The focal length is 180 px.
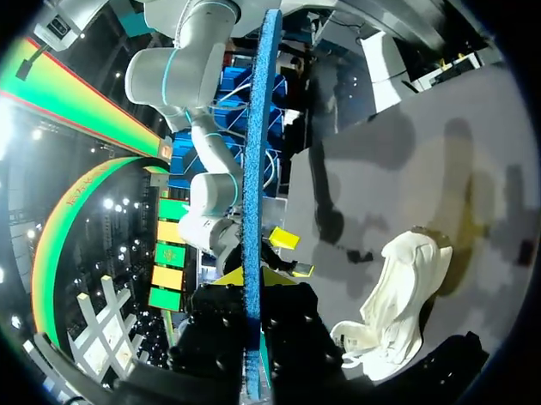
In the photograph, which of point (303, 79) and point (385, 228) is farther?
point (303, 79)

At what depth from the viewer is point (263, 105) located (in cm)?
6.7

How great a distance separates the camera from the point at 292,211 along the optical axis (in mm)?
906

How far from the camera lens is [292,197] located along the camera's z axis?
0.928 metres

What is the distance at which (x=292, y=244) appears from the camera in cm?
25.7

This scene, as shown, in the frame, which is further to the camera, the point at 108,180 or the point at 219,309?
the point at 108,180

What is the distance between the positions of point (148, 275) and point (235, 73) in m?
8.257

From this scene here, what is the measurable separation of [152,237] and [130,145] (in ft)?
13.160

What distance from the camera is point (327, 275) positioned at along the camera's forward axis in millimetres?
513

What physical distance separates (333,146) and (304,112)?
2.745 m

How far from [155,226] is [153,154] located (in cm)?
304.1

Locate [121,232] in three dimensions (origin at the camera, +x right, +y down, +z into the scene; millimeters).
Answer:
(-5450, 1123, 4974)

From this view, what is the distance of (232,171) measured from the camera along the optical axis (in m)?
0.508

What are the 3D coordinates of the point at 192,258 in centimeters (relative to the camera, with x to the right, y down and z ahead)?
(-319.6, 235.1, 681.3)

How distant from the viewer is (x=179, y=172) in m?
1.977

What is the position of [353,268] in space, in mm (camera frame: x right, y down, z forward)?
(209, 165, 403)

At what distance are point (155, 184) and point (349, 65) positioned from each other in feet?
26.063

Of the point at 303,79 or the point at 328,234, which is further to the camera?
the point at 303,79

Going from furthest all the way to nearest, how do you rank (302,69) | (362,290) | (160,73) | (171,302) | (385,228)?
(171,302), (302,69), (362,290), (385,228), (160,73)

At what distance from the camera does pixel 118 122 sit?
143.55 inches

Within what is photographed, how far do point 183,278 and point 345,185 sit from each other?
26.071ft

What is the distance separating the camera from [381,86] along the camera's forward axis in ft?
1.759

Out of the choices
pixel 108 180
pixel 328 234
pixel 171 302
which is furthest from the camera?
pixel 171 302
